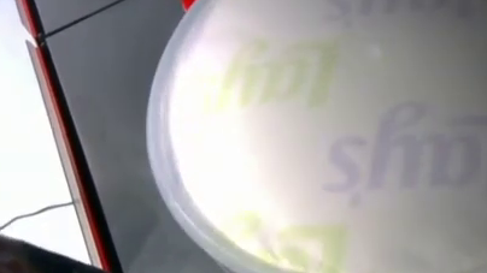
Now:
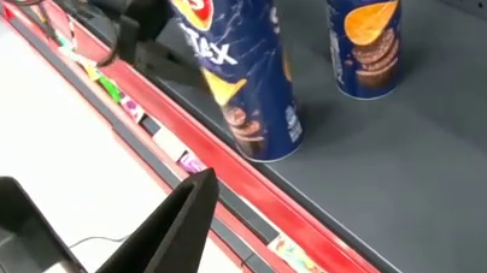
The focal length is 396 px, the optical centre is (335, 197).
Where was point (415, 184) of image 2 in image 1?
out of view
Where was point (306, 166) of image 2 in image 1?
out of view
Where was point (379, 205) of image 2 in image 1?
out of view
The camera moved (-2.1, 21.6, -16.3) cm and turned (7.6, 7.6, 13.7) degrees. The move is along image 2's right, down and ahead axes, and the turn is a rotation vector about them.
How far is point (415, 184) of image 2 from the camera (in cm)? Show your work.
In image 1: out of view, so can't triangulate
Depth by eye ≈ 33.1 cm
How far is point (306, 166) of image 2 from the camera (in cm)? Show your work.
In image 1: out of view, so can't triangulate
Depth by eye ≈ 35.4 cm
